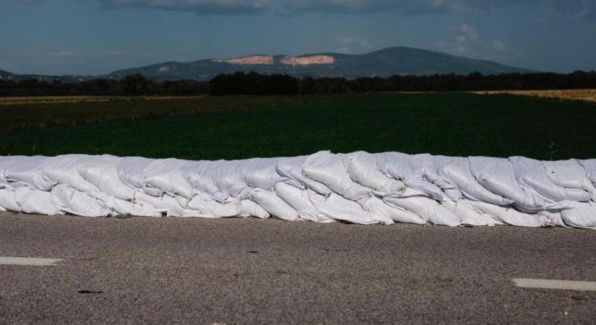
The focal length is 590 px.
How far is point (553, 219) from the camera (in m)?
7.008
